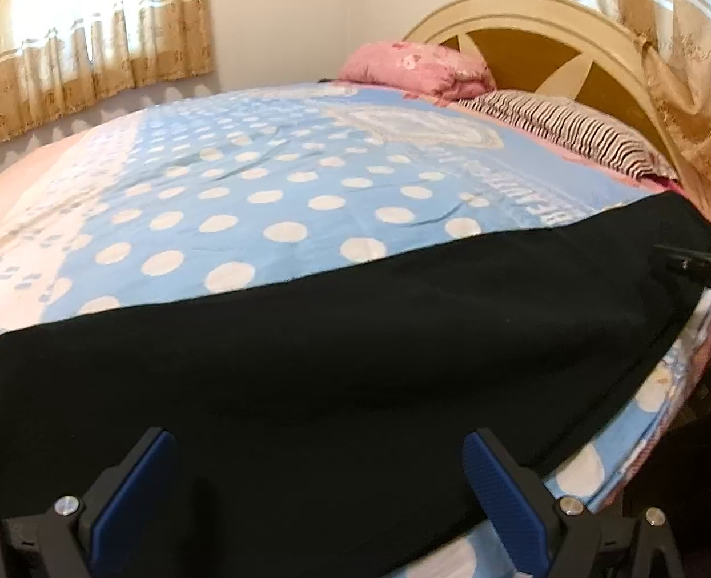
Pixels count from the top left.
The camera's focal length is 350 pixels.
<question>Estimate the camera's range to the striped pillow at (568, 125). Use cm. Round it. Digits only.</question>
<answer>69</answer>
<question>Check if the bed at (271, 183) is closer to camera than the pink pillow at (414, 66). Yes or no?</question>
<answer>Yes</answer>
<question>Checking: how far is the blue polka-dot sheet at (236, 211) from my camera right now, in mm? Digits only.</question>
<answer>273</answer>
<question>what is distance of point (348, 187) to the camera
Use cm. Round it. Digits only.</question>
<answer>32</answer>
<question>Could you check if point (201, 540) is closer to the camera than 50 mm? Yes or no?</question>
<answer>No</answer>
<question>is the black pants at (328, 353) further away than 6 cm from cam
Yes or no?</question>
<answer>Yes</answer>
